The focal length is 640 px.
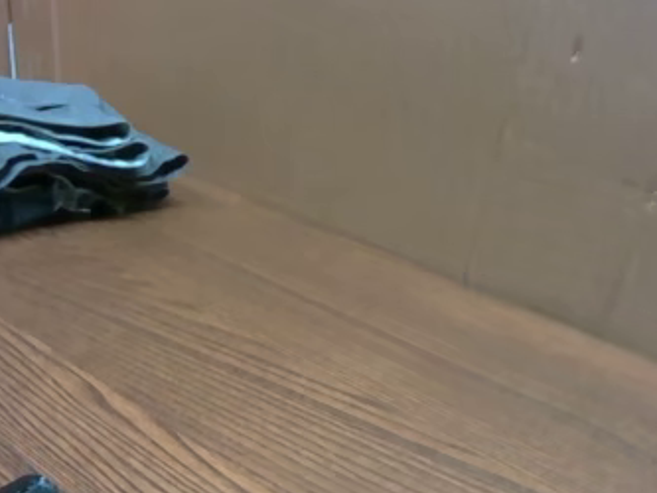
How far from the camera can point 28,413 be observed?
1.263ft

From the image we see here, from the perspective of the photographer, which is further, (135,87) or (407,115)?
(135,87)

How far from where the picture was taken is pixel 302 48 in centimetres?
72.3

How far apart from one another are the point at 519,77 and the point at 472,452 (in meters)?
0.36

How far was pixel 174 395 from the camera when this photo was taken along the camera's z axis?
0.42m

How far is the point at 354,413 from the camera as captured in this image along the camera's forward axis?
43.4 cm

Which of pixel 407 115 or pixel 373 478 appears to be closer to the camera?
pixel 373 478

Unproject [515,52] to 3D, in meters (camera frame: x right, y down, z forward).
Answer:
(0.175, -0.181, 0.596)

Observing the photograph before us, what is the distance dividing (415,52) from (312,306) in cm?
28.1

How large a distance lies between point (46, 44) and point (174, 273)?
57.1 cm

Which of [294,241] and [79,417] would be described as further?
[294,241]

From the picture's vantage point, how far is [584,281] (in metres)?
0.61

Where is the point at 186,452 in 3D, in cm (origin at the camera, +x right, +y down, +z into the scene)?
(-8.3, 12.1, 37.4)

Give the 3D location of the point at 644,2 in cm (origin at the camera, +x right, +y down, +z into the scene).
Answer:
(26.5, -20.4, 53.0)

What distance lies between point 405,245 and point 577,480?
35.0cm

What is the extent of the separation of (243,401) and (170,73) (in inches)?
21.48

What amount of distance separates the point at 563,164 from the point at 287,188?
0.33 m

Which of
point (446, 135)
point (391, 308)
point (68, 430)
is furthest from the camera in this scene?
point (446, 135)

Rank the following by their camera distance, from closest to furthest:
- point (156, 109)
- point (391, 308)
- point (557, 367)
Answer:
point (557, 367)
point (391, 308)
point (156, 109)

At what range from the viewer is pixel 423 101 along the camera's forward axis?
65.9 centimetres

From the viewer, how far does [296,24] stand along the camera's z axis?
72.1 centimetres

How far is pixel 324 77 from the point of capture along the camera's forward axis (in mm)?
717

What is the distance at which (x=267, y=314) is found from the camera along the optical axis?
0.54 metres
